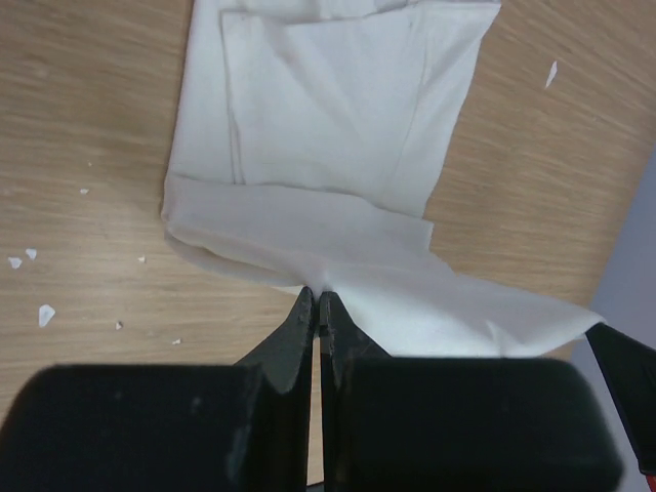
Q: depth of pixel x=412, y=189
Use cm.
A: 39.7
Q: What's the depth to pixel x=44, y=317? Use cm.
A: 27.0
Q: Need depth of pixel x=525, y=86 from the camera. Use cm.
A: 43.2
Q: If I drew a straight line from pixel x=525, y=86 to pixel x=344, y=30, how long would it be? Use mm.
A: 234
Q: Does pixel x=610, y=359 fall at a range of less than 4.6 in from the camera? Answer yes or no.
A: No
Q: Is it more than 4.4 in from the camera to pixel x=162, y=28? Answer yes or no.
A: Yes
